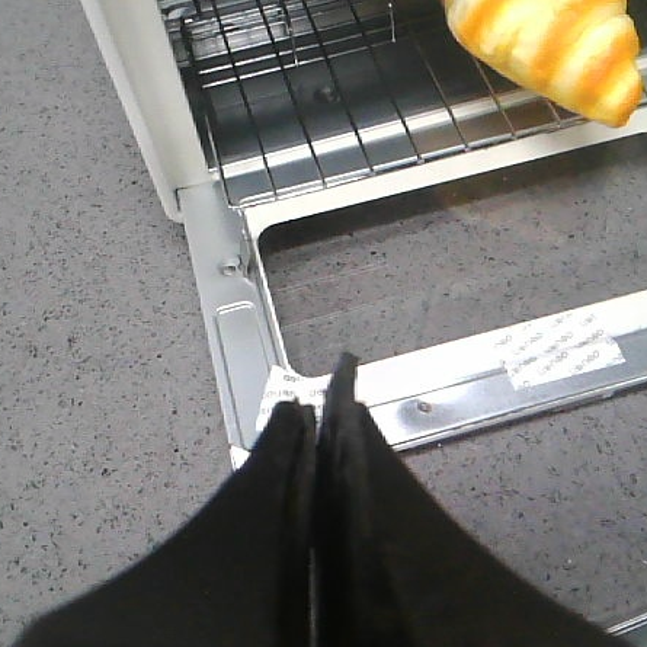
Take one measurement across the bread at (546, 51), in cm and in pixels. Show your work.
True size ≈ 7.5 cm
Edge pixels: (467, 51), (639, 51)
Size in the image = 639 - 467 = 172 px
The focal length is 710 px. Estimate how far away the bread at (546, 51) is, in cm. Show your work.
Depth = focal length · true size / size in the image = 710 · 7.5 / 172 = 31.0 cm
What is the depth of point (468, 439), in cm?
32.9
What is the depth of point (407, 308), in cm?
36.8
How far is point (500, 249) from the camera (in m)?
0.384
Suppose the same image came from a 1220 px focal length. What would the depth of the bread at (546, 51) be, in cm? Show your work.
Depth = focal length · true size / size in the image = 1220 · 7.5 / 172 = 53.2 cm
